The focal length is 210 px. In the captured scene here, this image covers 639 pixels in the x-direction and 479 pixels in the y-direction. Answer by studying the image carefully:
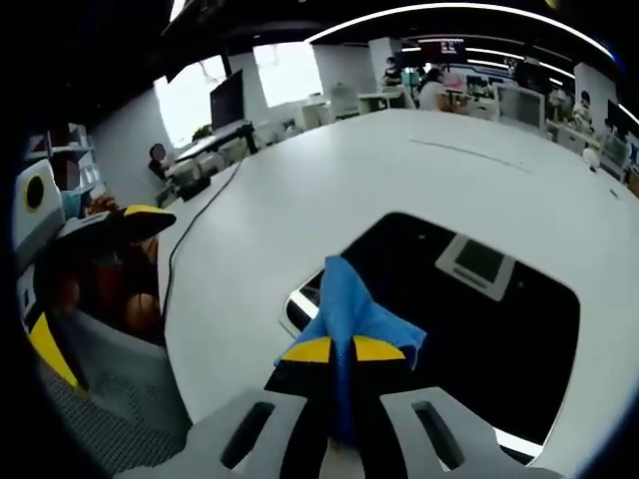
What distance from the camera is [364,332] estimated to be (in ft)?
0.37

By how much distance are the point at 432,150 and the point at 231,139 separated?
726 millimetres

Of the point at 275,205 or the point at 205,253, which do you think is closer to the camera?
the point at 205,253

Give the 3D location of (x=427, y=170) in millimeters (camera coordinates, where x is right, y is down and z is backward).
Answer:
(153, -119, -300)

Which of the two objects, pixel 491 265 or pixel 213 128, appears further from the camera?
pixel 213 128

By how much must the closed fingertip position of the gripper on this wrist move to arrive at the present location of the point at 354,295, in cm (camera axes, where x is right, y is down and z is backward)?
(0.3, -2.3, -0.2)

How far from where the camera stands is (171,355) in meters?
0.14

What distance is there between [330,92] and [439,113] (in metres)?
2.92

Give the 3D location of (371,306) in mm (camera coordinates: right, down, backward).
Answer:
(25, 40, -129)

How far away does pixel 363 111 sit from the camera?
3074 millimetres

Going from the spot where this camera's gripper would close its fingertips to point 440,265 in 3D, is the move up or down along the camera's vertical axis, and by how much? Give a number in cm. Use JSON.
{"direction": "up", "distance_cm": 3.8}

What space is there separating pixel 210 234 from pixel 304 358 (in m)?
0.28

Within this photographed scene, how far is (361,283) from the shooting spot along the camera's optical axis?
0.14 meters

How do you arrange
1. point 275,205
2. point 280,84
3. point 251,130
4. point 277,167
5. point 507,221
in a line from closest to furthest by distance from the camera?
point 507,221
point 275,205
point 277,167
point 251,130
point 280,84

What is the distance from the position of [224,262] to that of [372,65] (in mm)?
7113

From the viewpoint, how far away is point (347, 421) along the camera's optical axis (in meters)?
0.07

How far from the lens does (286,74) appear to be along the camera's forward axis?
148.92 inches

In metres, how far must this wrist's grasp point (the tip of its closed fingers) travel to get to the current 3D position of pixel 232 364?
0.10

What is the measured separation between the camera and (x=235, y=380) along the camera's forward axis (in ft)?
0.39

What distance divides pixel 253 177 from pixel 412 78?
12.820ft

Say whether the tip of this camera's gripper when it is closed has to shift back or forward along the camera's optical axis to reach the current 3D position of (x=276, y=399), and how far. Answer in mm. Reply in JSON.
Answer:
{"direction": "back", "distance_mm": 76}

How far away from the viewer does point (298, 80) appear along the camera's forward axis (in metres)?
4.00

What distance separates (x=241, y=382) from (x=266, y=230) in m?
0.18

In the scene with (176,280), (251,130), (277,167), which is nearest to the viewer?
(176,280)

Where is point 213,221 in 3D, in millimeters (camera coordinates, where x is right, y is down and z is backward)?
(-204, -40, -317)

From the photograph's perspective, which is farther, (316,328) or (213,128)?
(213,128)

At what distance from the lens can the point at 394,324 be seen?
0.12 metres
